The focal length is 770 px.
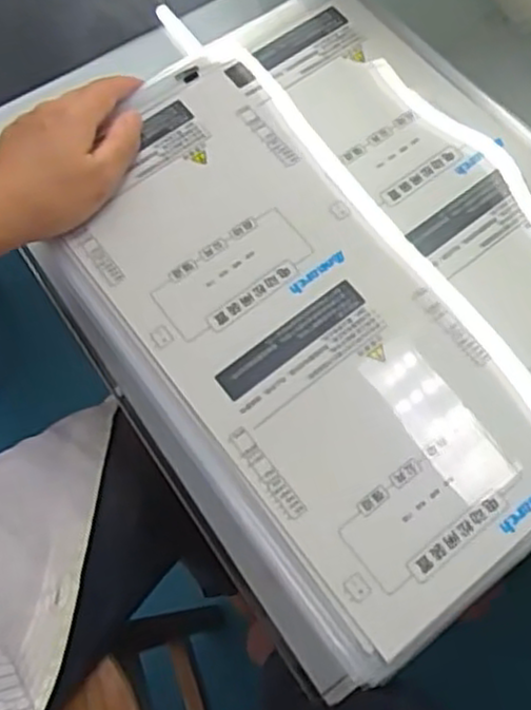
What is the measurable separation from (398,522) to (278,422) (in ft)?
0.283

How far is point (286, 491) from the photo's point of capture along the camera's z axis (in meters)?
0.422

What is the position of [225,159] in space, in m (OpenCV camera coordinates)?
(-0.025, -0.130, 0.512)

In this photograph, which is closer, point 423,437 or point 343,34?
point 423,437

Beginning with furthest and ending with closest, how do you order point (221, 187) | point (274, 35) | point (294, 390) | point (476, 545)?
point (274, 35) → point (221, 187) → point (294, 390) → point (476, 545)

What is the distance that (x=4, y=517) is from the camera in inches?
23.09

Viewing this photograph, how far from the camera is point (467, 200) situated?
47.6cm

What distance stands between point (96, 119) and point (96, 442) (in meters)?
0.243

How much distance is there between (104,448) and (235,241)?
8.42 inches

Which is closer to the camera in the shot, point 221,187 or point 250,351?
point 250,351

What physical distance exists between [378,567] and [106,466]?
26.9 cm

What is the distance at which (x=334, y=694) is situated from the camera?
0.459m

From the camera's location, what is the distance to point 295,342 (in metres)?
0.454

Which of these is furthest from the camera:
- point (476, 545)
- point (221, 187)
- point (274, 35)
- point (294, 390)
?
point (274, 35)

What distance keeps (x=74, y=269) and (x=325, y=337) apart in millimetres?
171

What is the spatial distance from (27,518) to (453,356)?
0.331 m

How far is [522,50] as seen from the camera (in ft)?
2.043

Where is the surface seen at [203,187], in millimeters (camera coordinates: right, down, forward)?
(-39, -110, 507)

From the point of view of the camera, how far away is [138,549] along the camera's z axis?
65.1 centimetres

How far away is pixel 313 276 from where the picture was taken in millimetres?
469

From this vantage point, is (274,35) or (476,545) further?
(274,35)

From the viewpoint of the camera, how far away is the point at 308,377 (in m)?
0.446

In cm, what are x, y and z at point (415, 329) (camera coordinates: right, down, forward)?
(8.8, -1.5, 44.4)
